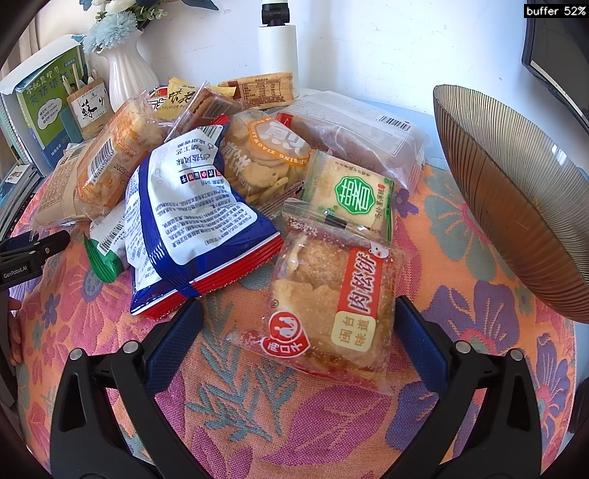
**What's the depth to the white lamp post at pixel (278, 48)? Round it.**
The white lamp post at pixel (278, 48) sits about 19 cm away.

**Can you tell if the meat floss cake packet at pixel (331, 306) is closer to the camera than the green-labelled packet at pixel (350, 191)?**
yes

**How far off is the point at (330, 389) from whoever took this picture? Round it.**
8 cm, roughly.

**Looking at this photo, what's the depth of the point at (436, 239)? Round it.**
The depth is 13 cm.

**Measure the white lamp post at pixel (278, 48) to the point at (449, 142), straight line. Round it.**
roughly 21 cm

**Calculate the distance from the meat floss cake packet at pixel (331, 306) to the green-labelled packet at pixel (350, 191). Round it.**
Roughly 7 cm.

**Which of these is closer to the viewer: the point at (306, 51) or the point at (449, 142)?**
The closer one is the point at (449, 142).

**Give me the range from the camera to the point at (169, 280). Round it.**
9 cm, roughly.

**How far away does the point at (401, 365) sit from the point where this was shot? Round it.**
Estimated at 9 cm.

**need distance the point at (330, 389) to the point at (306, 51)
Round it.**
Estimated: 37 cm.

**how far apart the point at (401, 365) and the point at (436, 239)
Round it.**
Best guess: 9 cm.

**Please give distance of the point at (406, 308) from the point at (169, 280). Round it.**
approx 11 cm

